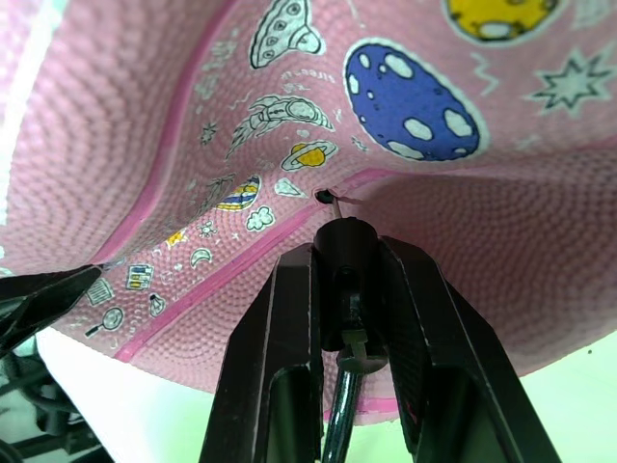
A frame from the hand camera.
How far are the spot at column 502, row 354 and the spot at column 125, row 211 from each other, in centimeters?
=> 6.9 centimeters
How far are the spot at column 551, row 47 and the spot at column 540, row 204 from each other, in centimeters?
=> 3.3 centimeters
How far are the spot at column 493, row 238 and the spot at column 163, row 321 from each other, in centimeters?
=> 10.6 centimeters
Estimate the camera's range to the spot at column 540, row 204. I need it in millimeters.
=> 81 millimeters
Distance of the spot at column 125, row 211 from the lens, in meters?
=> 0.066 meters
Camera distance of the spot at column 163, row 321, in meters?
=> 0.128 meters
